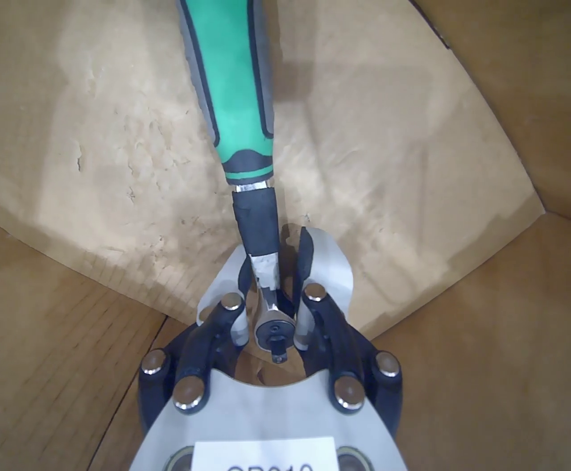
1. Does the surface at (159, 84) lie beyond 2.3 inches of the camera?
Yes.
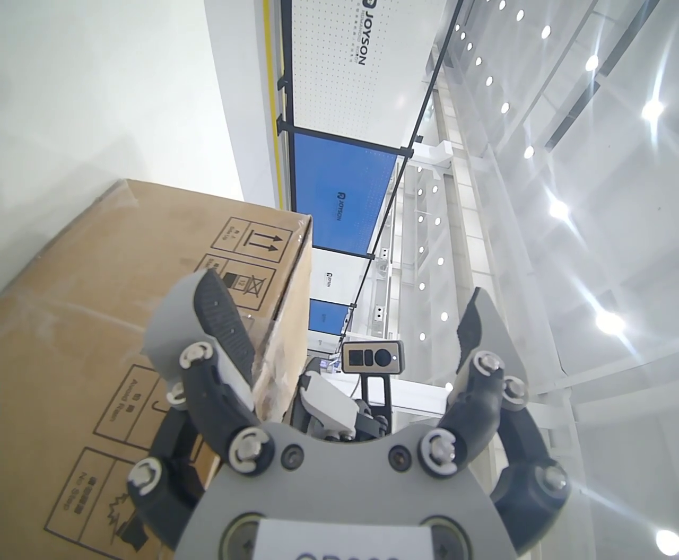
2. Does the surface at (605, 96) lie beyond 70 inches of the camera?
Yes.
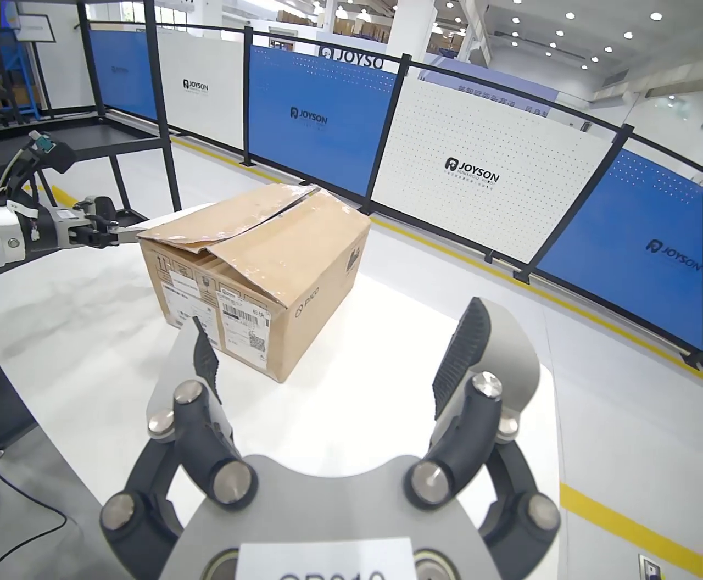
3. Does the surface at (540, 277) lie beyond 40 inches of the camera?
Yes.
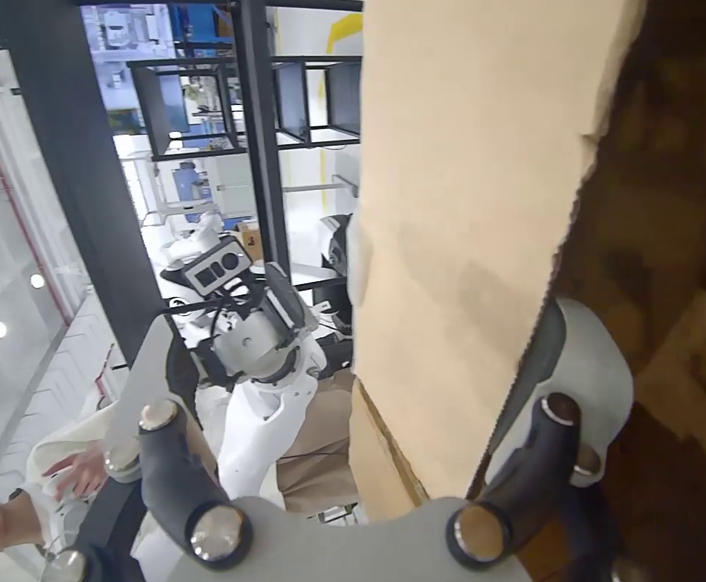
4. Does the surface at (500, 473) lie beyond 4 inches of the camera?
No.
